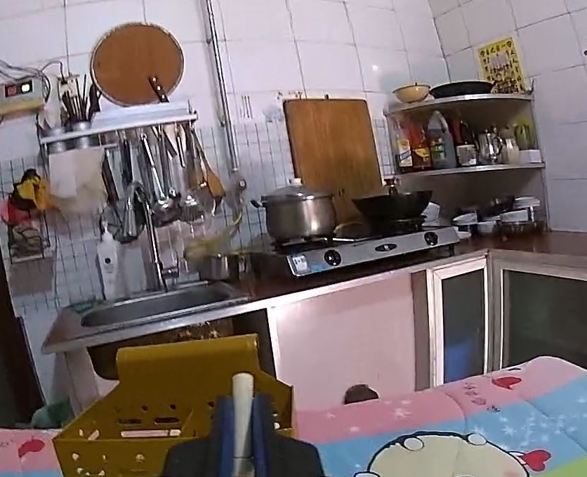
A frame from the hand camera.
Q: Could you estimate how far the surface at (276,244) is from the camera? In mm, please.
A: 1500 mm
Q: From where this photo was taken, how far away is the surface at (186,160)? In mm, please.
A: 1613 mm
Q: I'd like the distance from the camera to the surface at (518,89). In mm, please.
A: 1862 mm
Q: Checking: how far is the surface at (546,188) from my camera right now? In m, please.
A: 1.825 m
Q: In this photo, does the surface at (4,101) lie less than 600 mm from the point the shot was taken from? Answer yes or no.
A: No
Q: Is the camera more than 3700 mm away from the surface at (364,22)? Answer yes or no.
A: No
